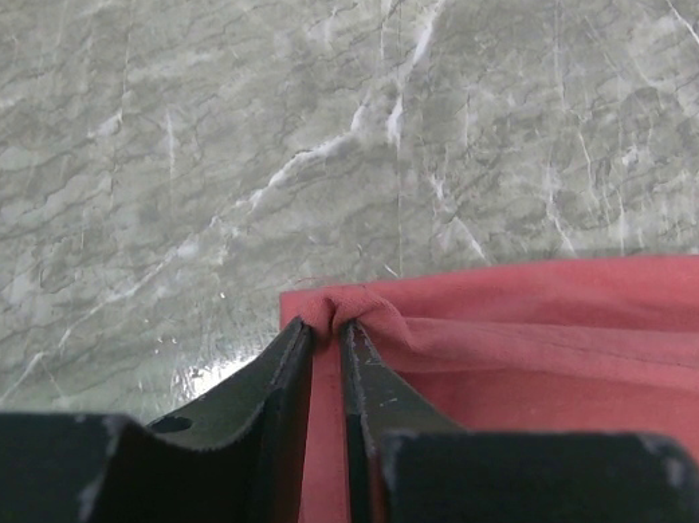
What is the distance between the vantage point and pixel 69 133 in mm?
226

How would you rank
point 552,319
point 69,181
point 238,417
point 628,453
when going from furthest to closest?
point 69,181
point 552,319
point 238,417
point 628,453

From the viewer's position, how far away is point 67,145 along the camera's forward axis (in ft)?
0.737

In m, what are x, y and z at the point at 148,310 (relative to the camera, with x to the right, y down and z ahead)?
(-0.081, 0.020, 0.211)

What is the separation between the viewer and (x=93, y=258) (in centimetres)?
21.6

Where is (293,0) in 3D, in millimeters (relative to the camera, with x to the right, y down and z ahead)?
(-25, -116, 234)

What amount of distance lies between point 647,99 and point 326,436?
19.1cm

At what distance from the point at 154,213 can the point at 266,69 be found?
0.079 metres

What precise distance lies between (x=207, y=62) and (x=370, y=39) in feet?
0.237

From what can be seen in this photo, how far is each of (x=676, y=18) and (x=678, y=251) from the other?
4.09 inches

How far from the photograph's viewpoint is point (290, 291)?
209mm

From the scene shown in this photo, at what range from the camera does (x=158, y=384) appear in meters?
0.206

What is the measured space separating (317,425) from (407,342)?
46 millimetres

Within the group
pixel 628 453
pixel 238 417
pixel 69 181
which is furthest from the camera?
pixel 69 181

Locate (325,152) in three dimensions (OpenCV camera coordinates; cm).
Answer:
(-1.0, -4.6, 22.1)

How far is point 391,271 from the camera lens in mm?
211

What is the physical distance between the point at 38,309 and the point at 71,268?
21 mm

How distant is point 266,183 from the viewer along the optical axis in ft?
0.719

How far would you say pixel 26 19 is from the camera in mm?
236

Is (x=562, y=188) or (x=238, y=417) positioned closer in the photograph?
(x=238, y=417)

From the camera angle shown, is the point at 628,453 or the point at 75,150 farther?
the point at 75,150

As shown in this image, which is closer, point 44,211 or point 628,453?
point 628,453

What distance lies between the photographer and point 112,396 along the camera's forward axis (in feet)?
0.674
